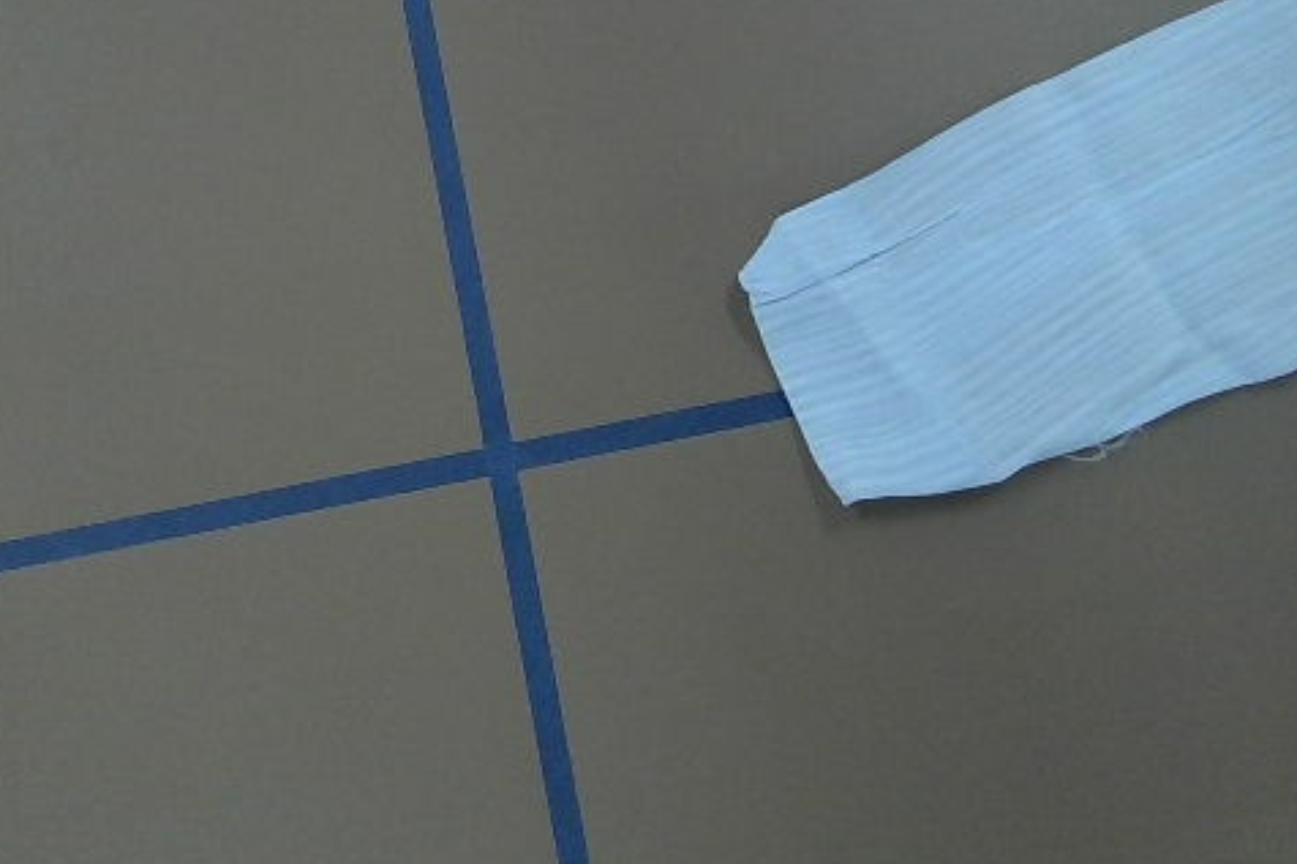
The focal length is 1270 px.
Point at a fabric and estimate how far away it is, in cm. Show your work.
Pixel: (1181, 222)
Edge pixels: (1065, 74), (1212, 391)
Size in the image = √((1212 - 1065)² + (391 - 74)²) = 349 px
Real size ≈ 12.2 cm
Distance = focal length × real size / size in the image = 1270 × 12.2 / 349 = 44.4 cm
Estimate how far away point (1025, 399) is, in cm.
43.5
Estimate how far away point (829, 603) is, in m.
0.428
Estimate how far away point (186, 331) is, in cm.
45.2
